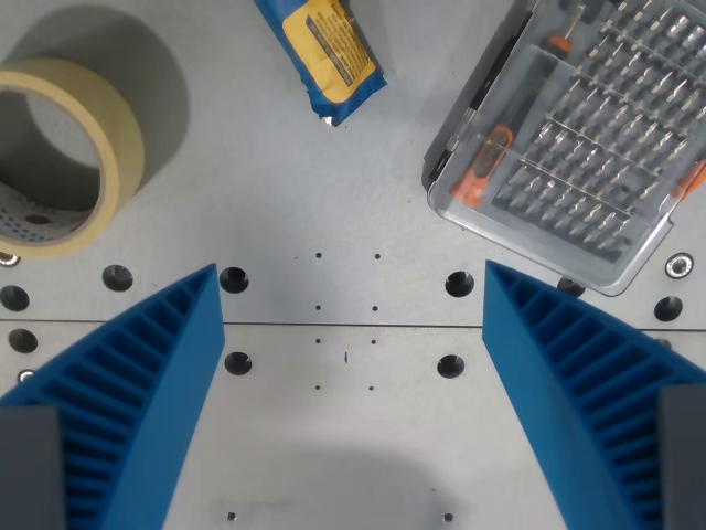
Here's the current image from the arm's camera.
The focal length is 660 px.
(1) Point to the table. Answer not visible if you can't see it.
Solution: (353, 442)
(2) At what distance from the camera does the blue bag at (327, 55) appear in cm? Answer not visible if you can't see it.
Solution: 32.8cm
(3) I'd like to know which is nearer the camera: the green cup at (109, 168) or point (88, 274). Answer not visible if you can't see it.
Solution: not visible
